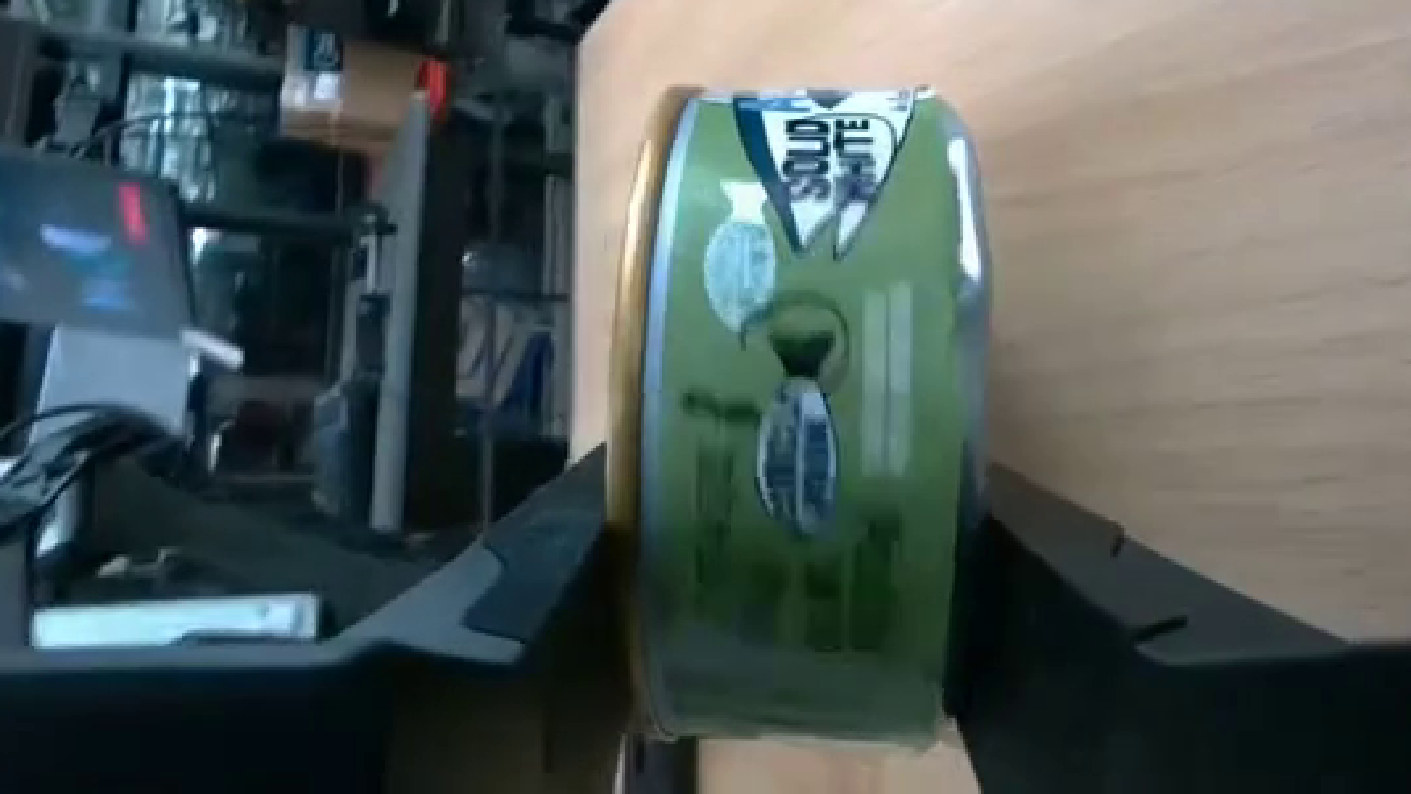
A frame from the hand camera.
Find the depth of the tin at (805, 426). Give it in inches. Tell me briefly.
In camera coordinates, the tin at (805, 426) has a depth of 3.0 inches.

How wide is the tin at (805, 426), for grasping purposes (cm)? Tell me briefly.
The real-world width of the tin at (805, 426) is close to 3.3 centimetres.

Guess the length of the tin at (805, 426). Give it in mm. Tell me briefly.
Measured end to end, the tin at (805, 426) is approximately 67 millimetres.

